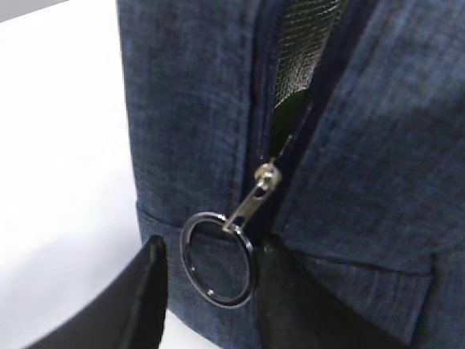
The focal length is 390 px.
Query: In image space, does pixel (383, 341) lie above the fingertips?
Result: no
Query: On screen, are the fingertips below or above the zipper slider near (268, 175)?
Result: below
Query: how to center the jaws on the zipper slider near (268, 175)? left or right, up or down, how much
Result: right: 1.5 centimetres / up: 3.2 centimetres
